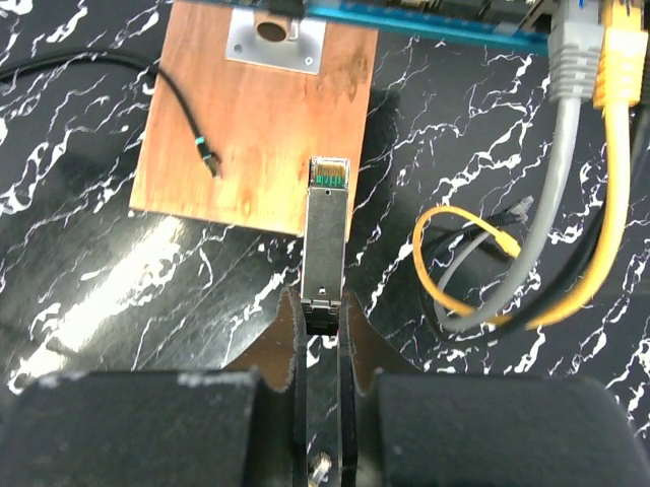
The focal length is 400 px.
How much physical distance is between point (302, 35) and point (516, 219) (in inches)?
12.14

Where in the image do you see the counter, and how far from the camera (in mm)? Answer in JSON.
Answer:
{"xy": [458, 123], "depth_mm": 450}

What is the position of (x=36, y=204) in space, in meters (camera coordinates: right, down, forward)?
(-0.293, -0.044, 0.394)

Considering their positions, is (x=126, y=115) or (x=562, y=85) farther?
(x=126, y=115)

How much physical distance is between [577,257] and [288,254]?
1.001 ft

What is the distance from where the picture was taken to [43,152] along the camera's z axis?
40.0 cm

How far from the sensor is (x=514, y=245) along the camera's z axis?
407 millimetres

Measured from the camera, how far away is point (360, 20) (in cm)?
14.3

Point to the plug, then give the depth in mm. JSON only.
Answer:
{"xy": [326, 237], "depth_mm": 125}

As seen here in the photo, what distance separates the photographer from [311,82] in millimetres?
422

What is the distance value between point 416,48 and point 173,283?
37.4 centimetres

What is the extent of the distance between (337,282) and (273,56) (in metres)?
0.36

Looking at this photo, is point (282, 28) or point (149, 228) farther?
point (149, 228)

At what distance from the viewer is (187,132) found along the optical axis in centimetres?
40.3

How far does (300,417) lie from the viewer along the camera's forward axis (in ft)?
0.29

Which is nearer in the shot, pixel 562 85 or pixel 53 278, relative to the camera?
pixel 562 85

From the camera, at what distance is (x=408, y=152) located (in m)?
0.44

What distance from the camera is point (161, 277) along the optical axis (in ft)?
1.31

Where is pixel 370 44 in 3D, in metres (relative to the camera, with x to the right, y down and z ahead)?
(0.045, -0.224, 0.434)
